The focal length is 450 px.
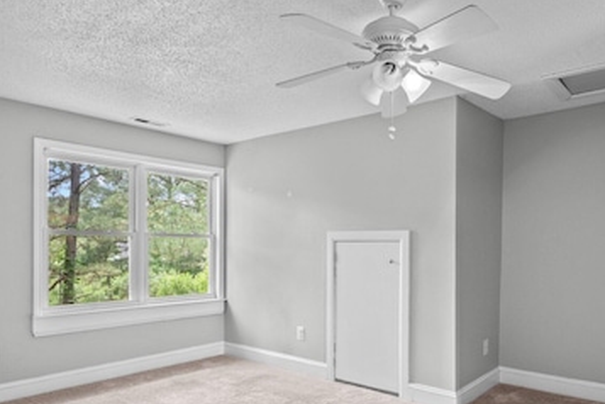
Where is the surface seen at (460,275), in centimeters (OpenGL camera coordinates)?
(125, -58, -332)

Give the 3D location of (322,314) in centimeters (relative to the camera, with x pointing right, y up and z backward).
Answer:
(22, -111, -432)

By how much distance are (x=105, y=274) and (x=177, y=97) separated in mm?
1949

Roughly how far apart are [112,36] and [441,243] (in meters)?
2.51

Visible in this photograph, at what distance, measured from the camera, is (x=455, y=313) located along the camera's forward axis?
10.6 feet

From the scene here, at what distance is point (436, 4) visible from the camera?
222 cm

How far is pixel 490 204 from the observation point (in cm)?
378

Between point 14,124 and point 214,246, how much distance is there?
2114mm

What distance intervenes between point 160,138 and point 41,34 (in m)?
2.16

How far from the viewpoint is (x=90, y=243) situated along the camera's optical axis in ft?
15.5

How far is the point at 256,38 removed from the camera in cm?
279

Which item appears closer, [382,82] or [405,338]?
[382,82]

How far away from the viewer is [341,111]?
404 cm

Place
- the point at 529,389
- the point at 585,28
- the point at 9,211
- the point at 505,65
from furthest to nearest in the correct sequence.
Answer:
the point at 9,211
the point at 529,389
the point at 505,65
the point at 585,28

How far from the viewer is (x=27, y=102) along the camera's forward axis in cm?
437

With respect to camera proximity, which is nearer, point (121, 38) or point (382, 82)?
point (382, 82)

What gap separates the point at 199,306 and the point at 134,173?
1527mm

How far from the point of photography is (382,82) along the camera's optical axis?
7.69 ft

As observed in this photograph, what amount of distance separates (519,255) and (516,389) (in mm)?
1204

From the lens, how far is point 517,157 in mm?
3875

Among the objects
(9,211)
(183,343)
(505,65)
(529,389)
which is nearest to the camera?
(505,65)

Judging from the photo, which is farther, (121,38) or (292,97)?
(292,97)

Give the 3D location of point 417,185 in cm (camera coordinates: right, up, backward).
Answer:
(97, 13, -364)
